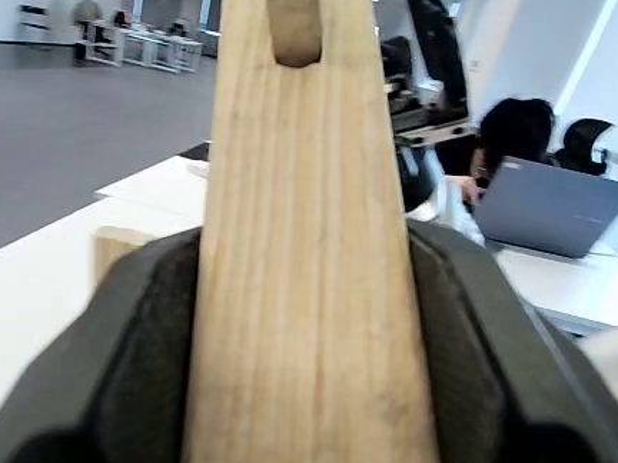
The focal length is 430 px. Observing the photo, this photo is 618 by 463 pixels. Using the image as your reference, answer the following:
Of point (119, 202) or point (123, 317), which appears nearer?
point (123, 317)

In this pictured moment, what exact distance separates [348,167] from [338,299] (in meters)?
0.029

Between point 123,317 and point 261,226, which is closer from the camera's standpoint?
point 123,317

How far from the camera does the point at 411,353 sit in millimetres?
75

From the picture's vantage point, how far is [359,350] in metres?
0.075

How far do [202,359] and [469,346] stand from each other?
0.043 metres

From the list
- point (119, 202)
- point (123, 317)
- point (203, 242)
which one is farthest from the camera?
point (119, 202)

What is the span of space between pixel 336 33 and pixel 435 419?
87 mm

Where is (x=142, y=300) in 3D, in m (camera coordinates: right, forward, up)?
(-0.024, 0.062, -0.010)

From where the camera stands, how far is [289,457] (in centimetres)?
7.0

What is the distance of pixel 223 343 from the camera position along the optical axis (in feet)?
0.248

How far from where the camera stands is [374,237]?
0.277 feet

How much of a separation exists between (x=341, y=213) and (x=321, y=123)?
0.90 inches

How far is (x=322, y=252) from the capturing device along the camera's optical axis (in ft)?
0.273

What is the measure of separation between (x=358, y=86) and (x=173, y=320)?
0.066 m

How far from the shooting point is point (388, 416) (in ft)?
0.235

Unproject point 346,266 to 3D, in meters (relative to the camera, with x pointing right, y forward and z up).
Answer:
(0.007, 0.082, -0.007)

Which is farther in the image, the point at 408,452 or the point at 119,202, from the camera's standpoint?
the point at 119,202

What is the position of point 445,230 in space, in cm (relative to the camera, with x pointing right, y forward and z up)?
(2.5, 8.2, 0.0)

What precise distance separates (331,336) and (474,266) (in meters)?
0.026

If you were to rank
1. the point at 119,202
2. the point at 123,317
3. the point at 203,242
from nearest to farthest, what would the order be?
the point at 123,317
the point at 203,242
the point at 119,202

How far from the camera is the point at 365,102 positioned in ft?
0.324

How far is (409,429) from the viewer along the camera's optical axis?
0.071 metres
